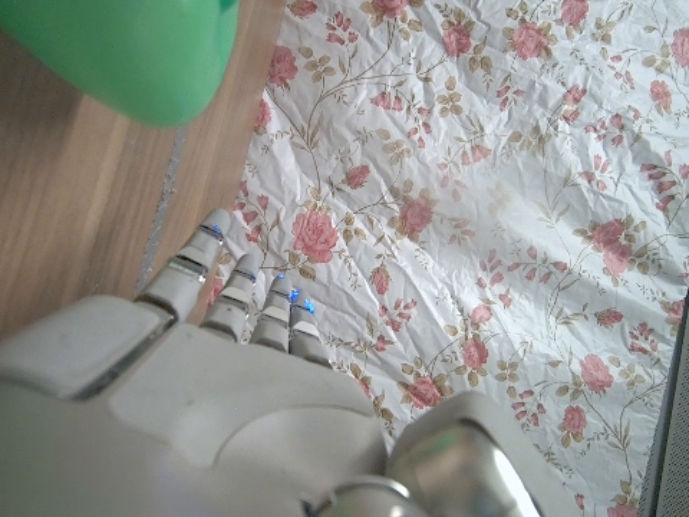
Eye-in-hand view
(1) How far from the spot at (x=671, y=233) is the spot at (x=260, y=152) in cm? Digits only.
Solution: 74.6
(2) what depth is the spot at (x=348, y=56) at
Measure in cm. Digits only.
Solution: 55.6
(3) Quick one: depth of the spot at (x=530, y=328) in cm? Digits only.
Solution: 60.5
(4) How far away does the spot at (x=322, y=329) sit from the point where this was shot in cm? Digits only.
Solution: 53.7
